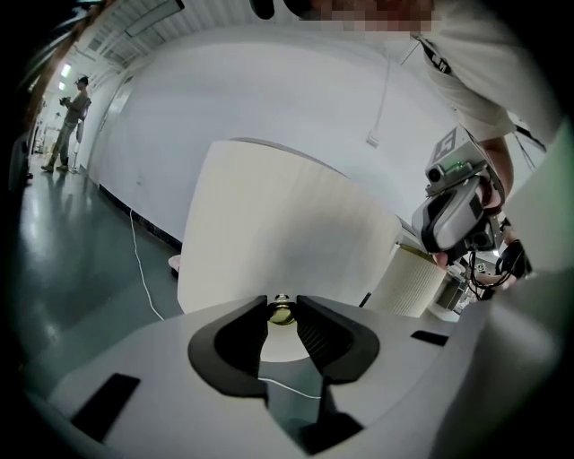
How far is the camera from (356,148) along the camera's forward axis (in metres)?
0.78

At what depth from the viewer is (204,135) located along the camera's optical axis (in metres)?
0.81

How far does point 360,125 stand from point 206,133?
1.12m

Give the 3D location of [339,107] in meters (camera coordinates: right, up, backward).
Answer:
(0.389, 0.880, -0.739)

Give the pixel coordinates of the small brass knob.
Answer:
(281, 313)

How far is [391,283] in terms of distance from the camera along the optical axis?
571 millimetres

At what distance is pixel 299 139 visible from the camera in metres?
0.79

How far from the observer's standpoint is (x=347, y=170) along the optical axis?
80.6 cm

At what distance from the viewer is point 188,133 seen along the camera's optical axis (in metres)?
0.81

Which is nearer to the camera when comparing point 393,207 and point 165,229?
point 393,207

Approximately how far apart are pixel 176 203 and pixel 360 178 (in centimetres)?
136.8

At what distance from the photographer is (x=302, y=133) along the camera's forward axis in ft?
2.58

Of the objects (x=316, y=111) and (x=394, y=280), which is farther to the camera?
(x=316, y=111)

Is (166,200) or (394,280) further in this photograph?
(166,200)

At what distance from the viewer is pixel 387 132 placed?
74.3 cm

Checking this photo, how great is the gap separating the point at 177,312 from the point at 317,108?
1504 mm

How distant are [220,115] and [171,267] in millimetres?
1156

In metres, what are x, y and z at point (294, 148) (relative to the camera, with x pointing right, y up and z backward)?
(0.060, 0.527, -0.803)
